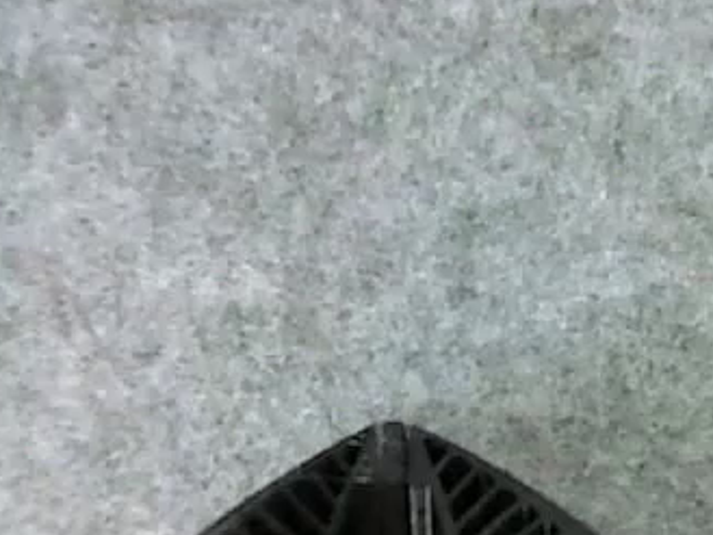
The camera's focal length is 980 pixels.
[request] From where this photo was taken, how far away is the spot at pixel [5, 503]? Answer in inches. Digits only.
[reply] 3.0
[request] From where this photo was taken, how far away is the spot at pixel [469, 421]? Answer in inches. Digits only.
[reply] 2.7
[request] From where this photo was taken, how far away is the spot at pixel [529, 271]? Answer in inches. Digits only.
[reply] 2.7
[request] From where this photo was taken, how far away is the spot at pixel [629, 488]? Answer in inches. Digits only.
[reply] 2.5
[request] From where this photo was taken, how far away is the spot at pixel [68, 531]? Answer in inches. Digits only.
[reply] 3.0
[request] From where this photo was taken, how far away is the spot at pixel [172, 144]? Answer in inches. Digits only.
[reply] 2.9
